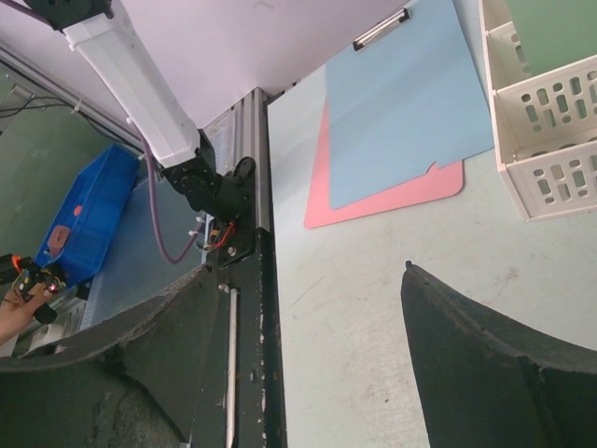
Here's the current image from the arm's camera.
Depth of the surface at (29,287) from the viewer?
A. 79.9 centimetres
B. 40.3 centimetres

A.

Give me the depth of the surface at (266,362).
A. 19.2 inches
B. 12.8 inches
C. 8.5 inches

A.

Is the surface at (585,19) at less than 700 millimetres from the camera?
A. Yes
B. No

A.

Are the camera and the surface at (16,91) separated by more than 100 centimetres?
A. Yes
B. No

B.

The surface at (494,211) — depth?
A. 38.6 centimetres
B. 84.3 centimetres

A.

